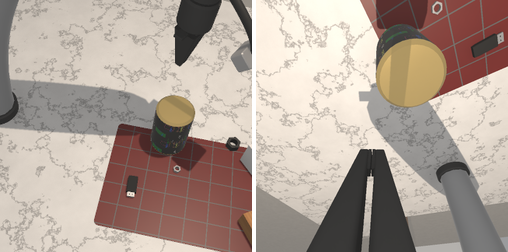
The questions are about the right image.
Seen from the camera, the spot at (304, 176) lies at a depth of 46 cm.
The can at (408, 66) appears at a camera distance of 15 cm.
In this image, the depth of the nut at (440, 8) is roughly 21 cm.
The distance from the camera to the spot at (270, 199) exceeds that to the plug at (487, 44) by 177 cm.
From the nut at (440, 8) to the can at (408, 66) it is 13 cm.
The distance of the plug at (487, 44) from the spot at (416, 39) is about 16 cm.
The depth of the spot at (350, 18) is 22 cm.
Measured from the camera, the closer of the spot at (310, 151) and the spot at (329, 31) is the spot at (329, 31).
